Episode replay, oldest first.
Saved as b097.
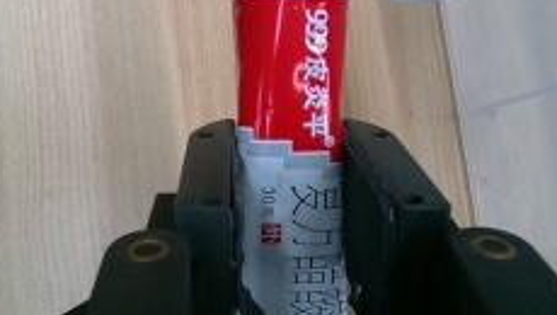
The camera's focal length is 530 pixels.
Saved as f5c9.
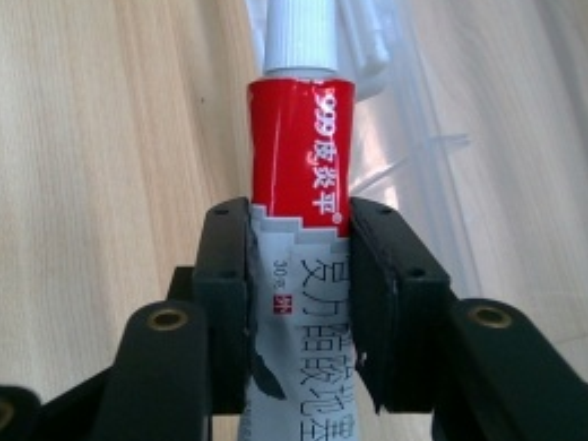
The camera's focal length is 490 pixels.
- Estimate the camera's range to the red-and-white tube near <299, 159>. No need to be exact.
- 88 millimeters
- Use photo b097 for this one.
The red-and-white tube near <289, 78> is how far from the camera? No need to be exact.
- 88 millimeters
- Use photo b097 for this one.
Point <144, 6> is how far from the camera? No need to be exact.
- 175 millimeters
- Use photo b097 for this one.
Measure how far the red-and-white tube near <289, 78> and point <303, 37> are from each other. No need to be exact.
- 7 millimeters
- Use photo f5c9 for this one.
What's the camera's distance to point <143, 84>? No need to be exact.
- 240 millimeters
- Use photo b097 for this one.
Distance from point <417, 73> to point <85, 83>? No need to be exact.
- 114 millimeters
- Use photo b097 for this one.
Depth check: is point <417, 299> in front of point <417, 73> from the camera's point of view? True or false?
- true
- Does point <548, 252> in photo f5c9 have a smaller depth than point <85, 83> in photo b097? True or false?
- false
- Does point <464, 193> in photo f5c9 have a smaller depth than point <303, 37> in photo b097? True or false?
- false
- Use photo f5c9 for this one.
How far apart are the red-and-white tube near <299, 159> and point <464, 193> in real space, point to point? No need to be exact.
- 204 millimeters
